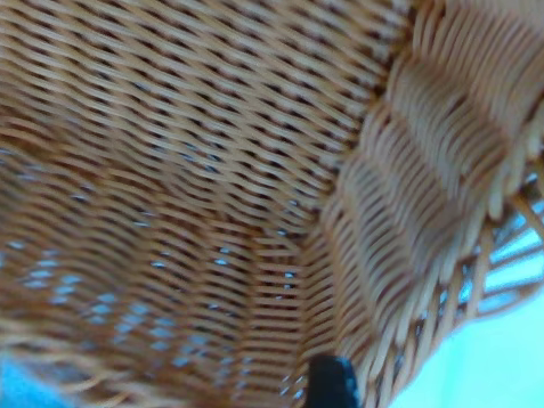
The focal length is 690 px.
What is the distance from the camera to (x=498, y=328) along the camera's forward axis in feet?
1.17

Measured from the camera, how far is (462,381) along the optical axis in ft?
1.24

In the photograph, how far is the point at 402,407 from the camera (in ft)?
1.31

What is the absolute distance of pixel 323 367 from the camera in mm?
117

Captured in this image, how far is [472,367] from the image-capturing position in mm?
373

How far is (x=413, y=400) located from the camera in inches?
15.54

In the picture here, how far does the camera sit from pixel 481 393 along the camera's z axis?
0.38 meters

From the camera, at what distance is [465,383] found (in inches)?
14.91

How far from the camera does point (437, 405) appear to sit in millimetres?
391
